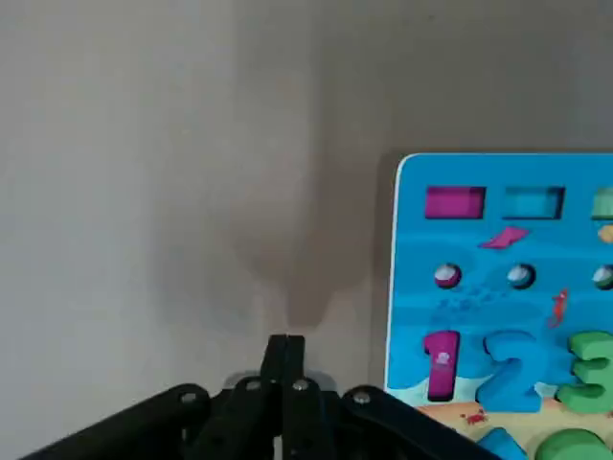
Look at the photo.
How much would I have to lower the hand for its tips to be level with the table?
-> 2.0 centimeters.
